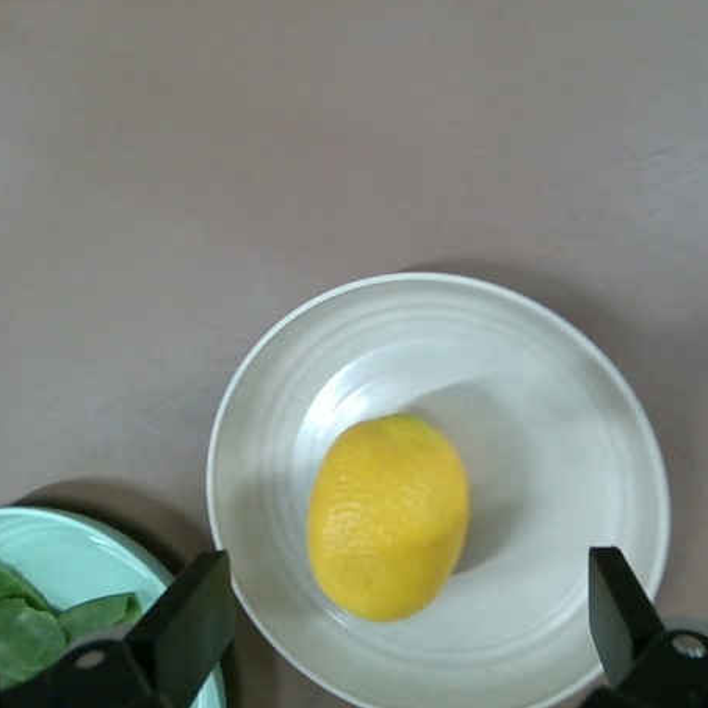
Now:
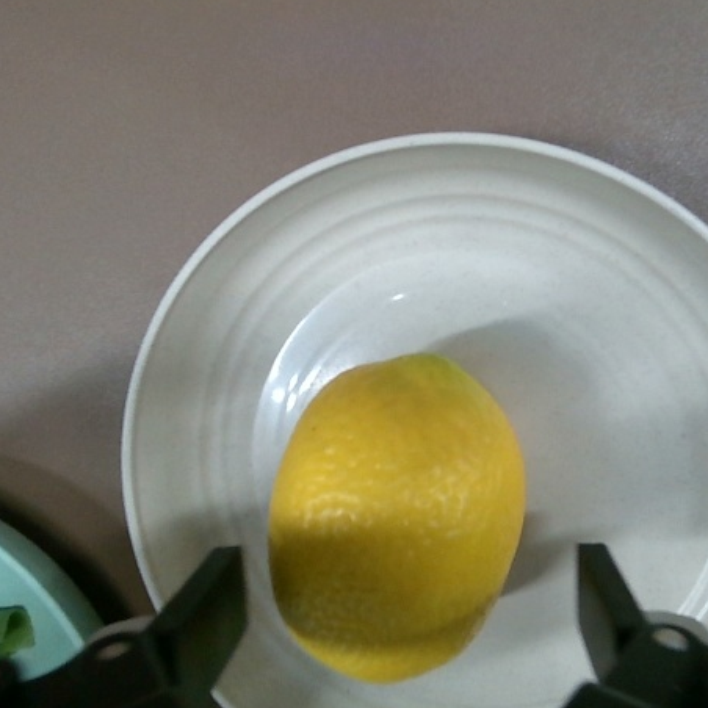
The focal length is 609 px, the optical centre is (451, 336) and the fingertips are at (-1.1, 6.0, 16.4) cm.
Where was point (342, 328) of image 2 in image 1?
[350, 389]
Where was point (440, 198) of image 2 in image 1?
[410, 306]
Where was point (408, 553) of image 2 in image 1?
[390, 538]
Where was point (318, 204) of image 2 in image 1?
[331, 313]
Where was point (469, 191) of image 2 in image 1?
[428, 303]
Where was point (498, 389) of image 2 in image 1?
[453, 426]
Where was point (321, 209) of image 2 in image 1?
[333, 316]
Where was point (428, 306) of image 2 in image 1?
[407, 375]
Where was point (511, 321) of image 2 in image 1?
[462, 384]
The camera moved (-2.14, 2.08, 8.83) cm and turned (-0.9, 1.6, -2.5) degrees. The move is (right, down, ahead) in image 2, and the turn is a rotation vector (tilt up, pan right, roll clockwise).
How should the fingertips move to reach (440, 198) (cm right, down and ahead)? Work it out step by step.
In image 1: (410, 306)
Lens distortion: small
Corrected for the turn = (410, 306) rotated by (0.9, -1.6, 2.5) degrees = (394, 294)
Parallax in y = 294 − 198 = 96 px
Pixels from centre = 294 − 336 = -42 px
Depth = (focal length × move down − pixels from centre × move ahead) ÷ parallax = (609 × 2.08 − (-42) × 8.83) ÷ 96 = (1266.72 − (-370.86)) ÷ 96 = 1637.58 ÷ 96 = 17.1 cm
Right of the camera = (x − centre x) × depth ÷ focal length = (440 − 451) × 17.1 ÷ 609 = -0.3 cm
Down from the camera = (y − centre y) × depth ÷ focal length = (198 − 336) × 17.1 ÷ 609 = -3.9 cm
Offset = (right, down, depth) − fingertips = (-0.3, -3.9, 17.1) − (-1.1, 6.0, 16.4) = (0.8, -9.9, 0.7) cm
Between the fingers? no
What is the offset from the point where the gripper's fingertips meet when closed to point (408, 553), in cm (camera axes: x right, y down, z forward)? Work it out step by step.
In image 1: (390, 538)
Lens distortion: small
Corrected for the turn = (390, 538) rotated by (0.9, -1.6, 2.5) degrees = (365, 525)
Parallax in x = 365 − 408 = -43 px
Pixels from centre = 365 − 451 = -86 px
Depth = (focal length × move right − pixels from centre × move ahead) ÷ parallax = (609 × (-2.14) − (-86) × 8.83) ÷ (-43) = (-1303.26 − (-759.38)) ÷ (-43) = -543.88 ÷ (-43) = 12.6 cm
Right of the camera = (x − centre x) × depth ÷ focal length = (408 − 451) × 12.6 ÷ 609 = -0.9 cm
Down from the camera = (y − centre y) × depth ÷ focal length = (553 − 336) × 12.6 ÷ 609 = 4.5 cm
Offset = (right, down, depth) − fingertips = (-0.9, 4.5, 12.6) − (-1.1, 6.0, 16.4) = (0.2, -1.5, -3.8) cm
Between the fingers? no
